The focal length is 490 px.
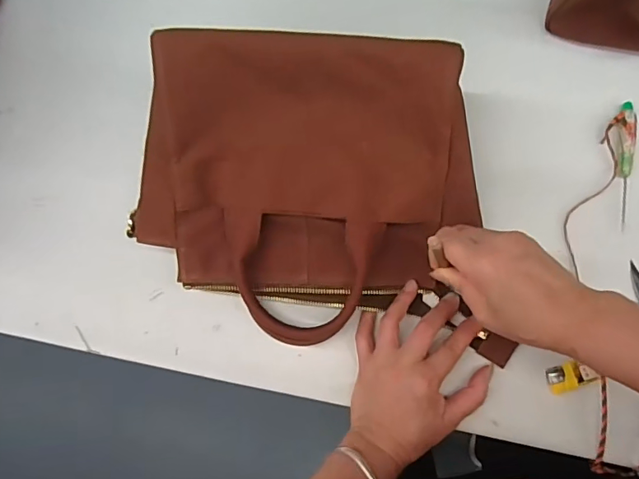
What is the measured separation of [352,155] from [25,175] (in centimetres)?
37.0

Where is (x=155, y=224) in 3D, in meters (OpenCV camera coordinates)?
(-0.142, -0.013, 0.440)

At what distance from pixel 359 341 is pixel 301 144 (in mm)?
177

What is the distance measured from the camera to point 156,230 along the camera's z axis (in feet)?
1.441

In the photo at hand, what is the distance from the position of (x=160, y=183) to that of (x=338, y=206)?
153 millimetres

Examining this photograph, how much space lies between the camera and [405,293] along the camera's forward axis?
1.408 ft

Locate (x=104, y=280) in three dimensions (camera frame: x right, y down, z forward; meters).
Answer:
(-0.215, 0.042, 0.511)

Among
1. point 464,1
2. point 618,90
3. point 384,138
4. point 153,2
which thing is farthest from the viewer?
point 153,2

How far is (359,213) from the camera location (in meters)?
0.396

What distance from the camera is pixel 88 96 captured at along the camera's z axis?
0.550m

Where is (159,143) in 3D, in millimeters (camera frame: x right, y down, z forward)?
(-130, -78, 415)

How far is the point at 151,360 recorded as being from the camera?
1.570ft

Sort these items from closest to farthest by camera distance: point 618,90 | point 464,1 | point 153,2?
point 618,90 < point 464,1 < point 153,2

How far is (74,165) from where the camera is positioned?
1.780 ft

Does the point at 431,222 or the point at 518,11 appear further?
the point at 518,11

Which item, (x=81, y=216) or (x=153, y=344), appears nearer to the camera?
(x=153, y=344)

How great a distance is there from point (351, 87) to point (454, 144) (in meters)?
0.091

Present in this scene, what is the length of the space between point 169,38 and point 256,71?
7.0cm

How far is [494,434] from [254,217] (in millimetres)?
280

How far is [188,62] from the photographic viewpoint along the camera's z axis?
38.5cm

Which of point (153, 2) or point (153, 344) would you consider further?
point (153, 2)

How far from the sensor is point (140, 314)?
1.619 feet

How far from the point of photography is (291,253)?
1.429 ft
